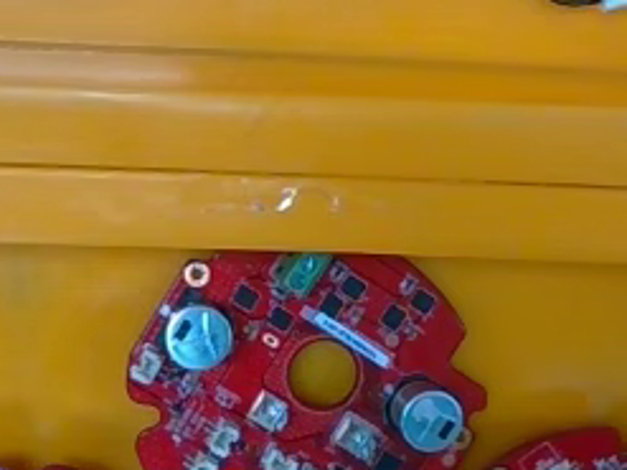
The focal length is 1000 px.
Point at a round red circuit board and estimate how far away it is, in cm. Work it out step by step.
Pixel: (229, 440)
Opposite edges: (161, 410), (478, 410)
Apparent size = 478 - 161 = 317 px
True size: about 8.6 cm
Distance = focal length * true size / apparent size = 1000 * 8.6 / 317 = 27.1 cm
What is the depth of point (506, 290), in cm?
26.8
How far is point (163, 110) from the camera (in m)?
0.186
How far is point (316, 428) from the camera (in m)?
0.267
